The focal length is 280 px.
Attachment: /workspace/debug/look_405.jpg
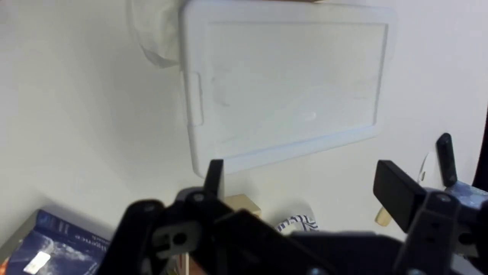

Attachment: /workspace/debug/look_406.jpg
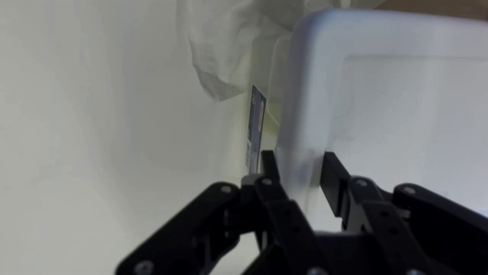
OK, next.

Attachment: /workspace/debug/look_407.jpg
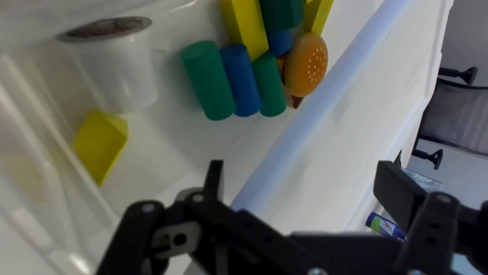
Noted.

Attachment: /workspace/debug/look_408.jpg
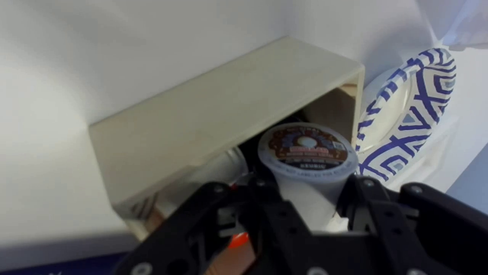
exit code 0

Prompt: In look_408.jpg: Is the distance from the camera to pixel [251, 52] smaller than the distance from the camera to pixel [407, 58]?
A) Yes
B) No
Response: A) Yes

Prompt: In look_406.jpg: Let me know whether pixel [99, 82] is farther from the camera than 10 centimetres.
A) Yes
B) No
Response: A) Yes

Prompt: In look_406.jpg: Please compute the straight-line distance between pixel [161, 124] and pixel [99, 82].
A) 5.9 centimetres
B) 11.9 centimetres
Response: A) 5.9 centimetres

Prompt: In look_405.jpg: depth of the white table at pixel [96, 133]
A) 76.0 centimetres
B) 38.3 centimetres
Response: B) 38.3 centimetres

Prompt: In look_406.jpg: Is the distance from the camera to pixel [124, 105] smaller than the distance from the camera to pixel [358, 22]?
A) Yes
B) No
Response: B) No

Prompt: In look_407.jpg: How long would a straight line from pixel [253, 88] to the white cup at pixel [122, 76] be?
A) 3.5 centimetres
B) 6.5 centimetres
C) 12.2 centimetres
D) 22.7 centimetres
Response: C) 12.2 centimetres

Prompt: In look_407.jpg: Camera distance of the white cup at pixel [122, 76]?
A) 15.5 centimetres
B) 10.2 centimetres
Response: A) 15.5 centimetres

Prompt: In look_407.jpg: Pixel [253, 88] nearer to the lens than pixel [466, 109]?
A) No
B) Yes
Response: B) Yes

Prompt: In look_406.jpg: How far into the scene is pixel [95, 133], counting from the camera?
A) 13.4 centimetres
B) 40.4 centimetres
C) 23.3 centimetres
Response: C) 23.3 centimetres

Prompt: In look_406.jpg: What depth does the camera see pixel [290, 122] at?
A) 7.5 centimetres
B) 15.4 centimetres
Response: B) 15.4 centimetres

